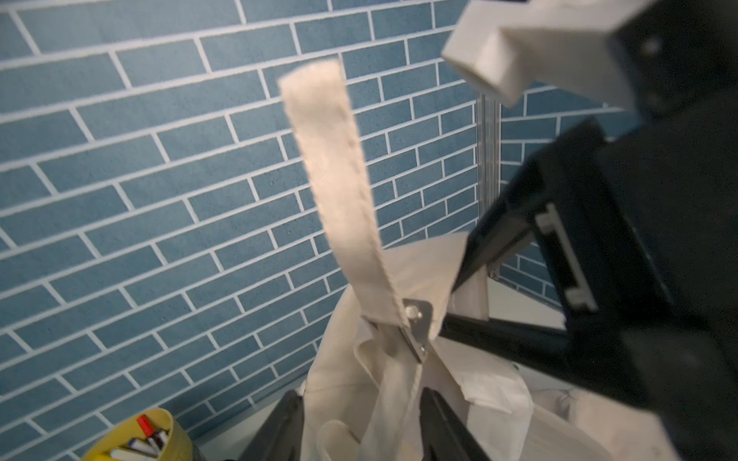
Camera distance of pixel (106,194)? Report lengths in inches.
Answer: About 13.2 in
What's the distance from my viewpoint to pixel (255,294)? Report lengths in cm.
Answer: About 46.0 cm
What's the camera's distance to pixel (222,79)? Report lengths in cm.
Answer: About 35.5 cm
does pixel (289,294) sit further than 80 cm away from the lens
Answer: No
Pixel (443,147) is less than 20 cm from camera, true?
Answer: No
